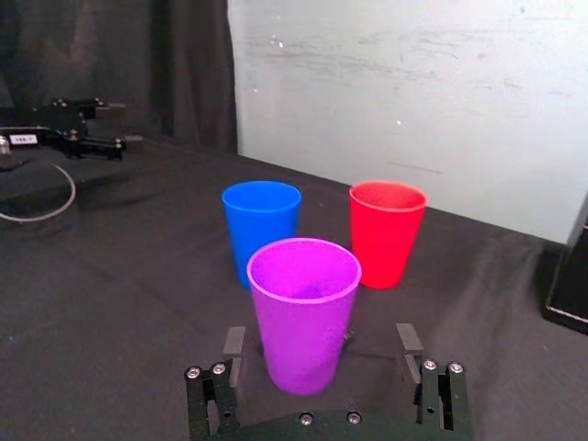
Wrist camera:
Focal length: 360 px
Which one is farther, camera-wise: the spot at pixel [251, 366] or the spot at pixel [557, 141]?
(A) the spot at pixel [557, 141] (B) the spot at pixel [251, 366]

A

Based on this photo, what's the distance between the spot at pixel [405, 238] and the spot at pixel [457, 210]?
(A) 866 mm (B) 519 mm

B

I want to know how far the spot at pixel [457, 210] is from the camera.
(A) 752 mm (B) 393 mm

A

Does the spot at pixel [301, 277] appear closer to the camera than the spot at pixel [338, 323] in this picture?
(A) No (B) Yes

A

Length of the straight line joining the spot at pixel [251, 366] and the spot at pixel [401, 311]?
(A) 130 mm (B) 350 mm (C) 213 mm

A

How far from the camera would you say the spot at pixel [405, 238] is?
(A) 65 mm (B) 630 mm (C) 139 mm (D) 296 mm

D

